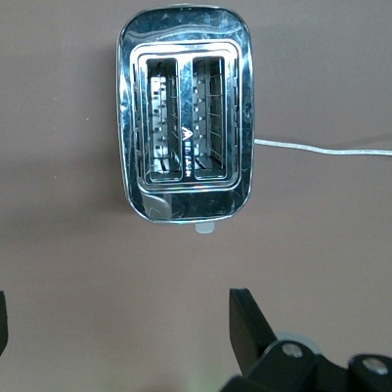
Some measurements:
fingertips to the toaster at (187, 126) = 6.4 cm to the right, 6.5 cm up and 27.8 cm forward.
